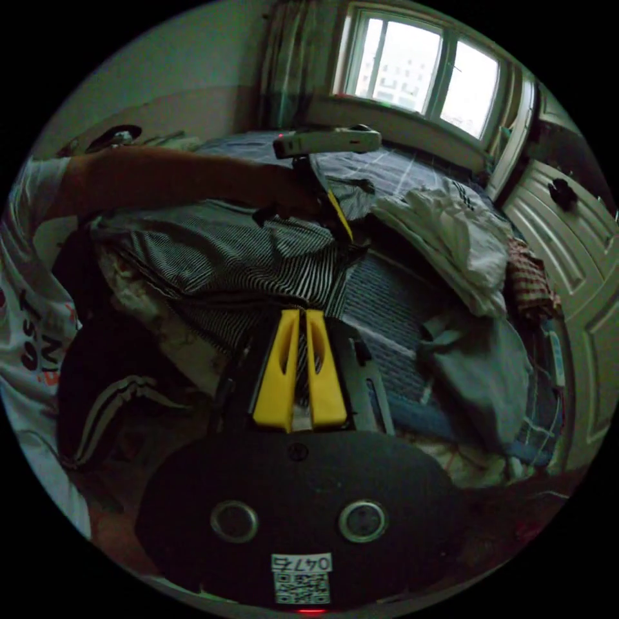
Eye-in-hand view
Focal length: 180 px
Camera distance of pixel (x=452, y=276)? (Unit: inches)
Around 14.1 inches.
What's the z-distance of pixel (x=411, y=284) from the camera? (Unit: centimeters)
43.5 centimeters from the camera.
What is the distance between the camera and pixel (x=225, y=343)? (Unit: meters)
Depth: 0.330 meters.
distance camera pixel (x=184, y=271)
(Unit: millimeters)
398 millimeters.
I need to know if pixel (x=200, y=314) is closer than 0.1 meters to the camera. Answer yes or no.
No
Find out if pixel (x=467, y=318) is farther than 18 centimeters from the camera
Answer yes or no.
Yes
